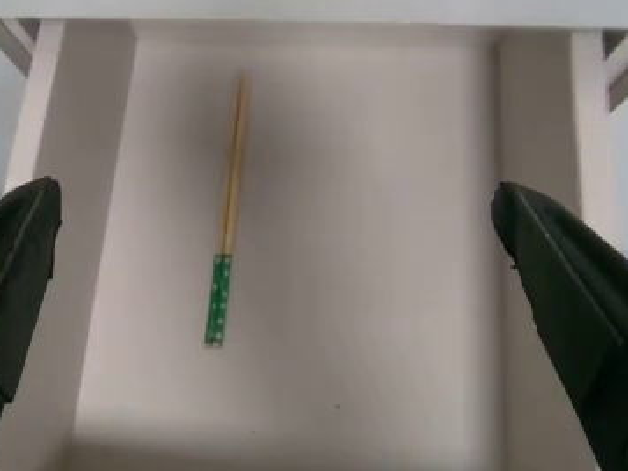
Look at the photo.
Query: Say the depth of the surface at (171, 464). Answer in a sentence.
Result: In this image, the depth of the surface at (171, 464) is roughly 17.6 inches.
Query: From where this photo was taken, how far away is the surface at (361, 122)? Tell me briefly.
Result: The camera depth at the surface at (361, 122) is 19.9 inches.
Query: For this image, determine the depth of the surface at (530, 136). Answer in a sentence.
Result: The estimated depth of the surface at (530, 136) from the camera is 16.8 inches.
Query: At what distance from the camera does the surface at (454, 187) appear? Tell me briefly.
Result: The surface at (454, 187) sits 19.6 inches from the camera.
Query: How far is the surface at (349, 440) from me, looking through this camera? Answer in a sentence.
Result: From the viewpoint of this photo, the surface at (349, 440) is 18.0 inches away.
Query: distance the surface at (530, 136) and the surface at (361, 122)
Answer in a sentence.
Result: The distance from the surface at (530, 136) to the surface at (361, 122) is 5.5 inches.
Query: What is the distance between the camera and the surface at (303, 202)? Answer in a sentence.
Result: From the viewpoint of this photo, the surface at (303, 202) is 19.5 inches away.
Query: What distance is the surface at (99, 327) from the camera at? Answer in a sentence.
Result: Looking through the camera, the surface at (99, 327) is about 18.2 inches away.
